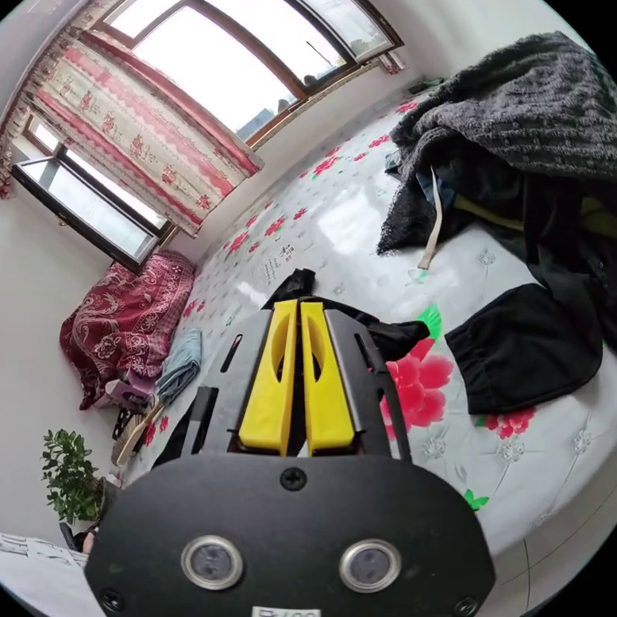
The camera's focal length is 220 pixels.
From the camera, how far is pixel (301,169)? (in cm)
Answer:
That's 150.1 cm.
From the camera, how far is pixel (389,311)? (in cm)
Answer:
That's 45.1 cm.
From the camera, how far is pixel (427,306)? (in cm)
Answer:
That's 40.2 cm.
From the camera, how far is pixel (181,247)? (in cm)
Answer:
That's 166.8 cm.
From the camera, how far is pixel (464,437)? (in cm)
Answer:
That's 24.7 cm.
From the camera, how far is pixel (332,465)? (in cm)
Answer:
That's 4.8 cm.
